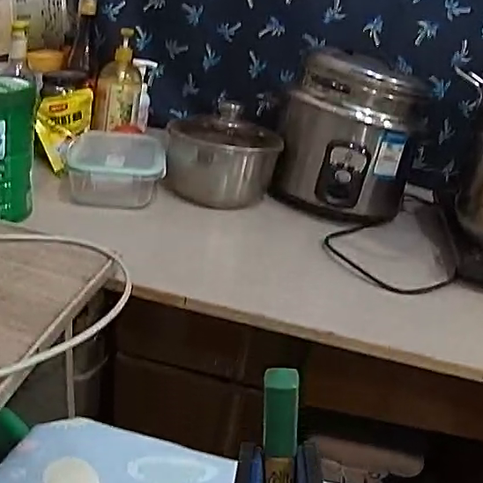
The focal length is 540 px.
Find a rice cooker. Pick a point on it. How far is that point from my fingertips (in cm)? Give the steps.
Where the fingertips would meet: at (277, 457), depth ≈ 13.1 cm
Rice cooker: at (352, 120), depth ≈ 78.7 cm
Ahead = object depth − fingertip depth = 78.7 − 13.1 = 65.6 cm
Right of the fingertips ≈ 11.4 cm
Down from the fingertips ≈ -33.4 cm
Distance = √(ahead² + right² + down²) = √(65.6² + 11.4² + (-33.4)²) = 74.5 cm
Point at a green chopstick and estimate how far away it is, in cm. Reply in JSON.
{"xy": [278, 411], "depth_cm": 11.2}
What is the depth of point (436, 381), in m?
0.740
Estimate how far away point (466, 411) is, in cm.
76.9
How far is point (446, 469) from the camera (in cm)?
113.0
